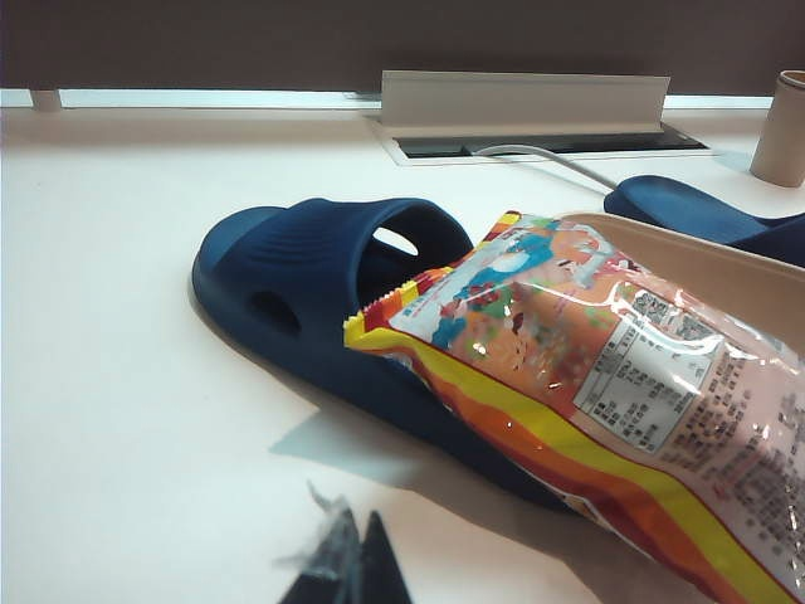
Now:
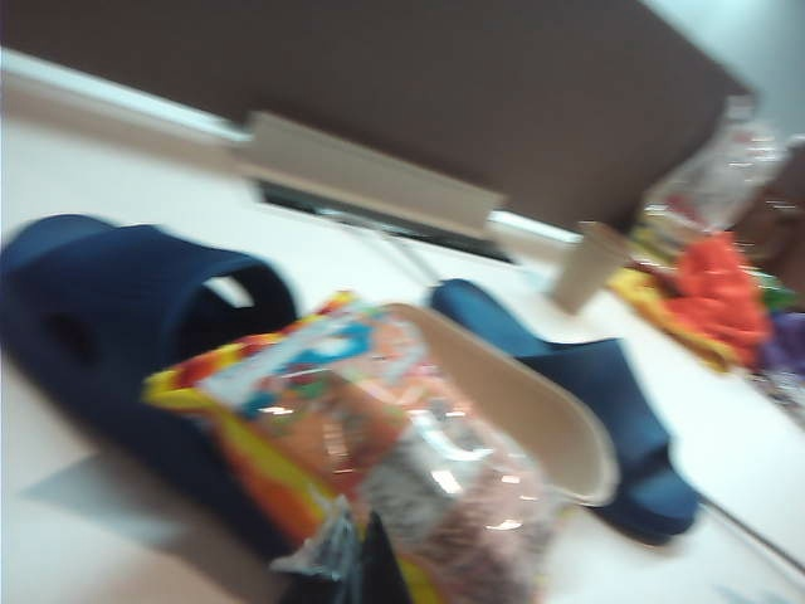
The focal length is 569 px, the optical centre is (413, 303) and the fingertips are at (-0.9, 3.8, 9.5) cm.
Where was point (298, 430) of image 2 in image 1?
[496, 350]
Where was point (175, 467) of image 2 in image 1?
[394, 409]
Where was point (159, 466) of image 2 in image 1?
[379, 410]
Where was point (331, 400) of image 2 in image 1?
[522, 314]
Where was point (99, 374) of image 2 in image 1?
[304, 335]
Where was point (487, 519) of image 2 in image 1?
[740, 411]
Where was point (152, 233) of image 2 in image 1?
[320, 203]
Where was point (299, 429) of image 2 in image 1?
[497, 348]
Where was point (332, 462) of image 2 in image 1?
[540, 376]
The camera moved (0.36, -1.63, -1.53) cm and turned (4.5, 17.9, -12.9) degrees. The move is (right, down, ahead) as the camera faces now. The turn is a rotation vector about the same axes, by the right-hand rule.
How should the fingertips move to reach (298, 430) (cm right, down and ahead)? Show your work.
In image 1: (496, 350)
Lens distortion: small
Corrected for the turn = (496, 350) rotated by (-4.5, -17.9, 12.9) degrees = (300, 393)
Shift in y = 393 - 430 = -37 px
Pixels from centre = 393 - 303 = 90 px
Depth = (focal length × move down - pixels from centre × move ahead) / shift = (569 × (-1.63) - 90 × (-1.53)) / (-37) = (-927.47 - (-137.7)) / (-37) = -789.77 / (-37) = 21.3 cm
Right of the camera = (x - centre x) × depth / focal length = (298 - 413) × 21.3 / 569 = -4.3 cm
Down from the camera = (y - centre y) × depth / focal length = (430 - 303) × 21.3 / 569 = 4.8 cm
Offset = (right, down, depth) - fingertips = (-4.3, 4.8, 21.3) - (-0.9, 3.8, 9.5) = (-3.4, 1.0, 11.8) cm
Between the fingers? no
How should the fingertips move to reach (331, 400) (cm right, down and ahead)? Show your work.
In image 1: (522, 314)
Lens distortion: small
Corrected for the turn = (522, 314) rotated by (-4.5, -17.9, 12.9) degrees = (334, 363)
Shift in y = 363 - 400 = -37 px
Pixels from centre = 363 - 303 = 60 px
Depth = (focal length × move down - pixels from centre × move ahead) / shift = (569 × (-1.63) - 60 × (-1.53)) / (-37) = (-927.47 - (-91.8)) / (-37) = -835.67 / (-37) = 22.6 cm
Right of the camera = (x - centre x) × depth / focal length = (331 - 413) × 22.6 / 569 = -3.3 cm
Down from the camera = (y - centre y) × depth / focal length = (400 - 303) × 22.6 / 569 = 3.9 cm
Offset = (right, down, depth) - fingertips = (-3.3, 3.9, 22.6) - (-0.9, 3.8, 9.5) = (-2.4, 0.1, 13.1) cm
Between the fingers? no
